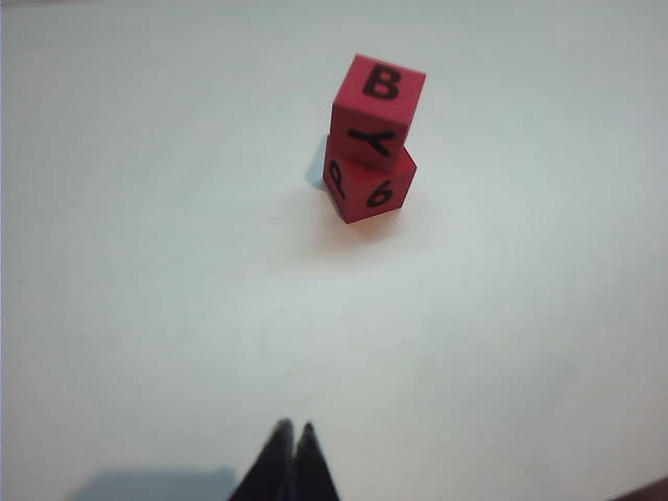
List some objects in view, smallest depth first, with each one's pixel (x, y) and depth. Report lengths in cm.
red letter cube: [375, 105]; 29.7 cm
red letter cube: [359, 191]; 33.5 cm

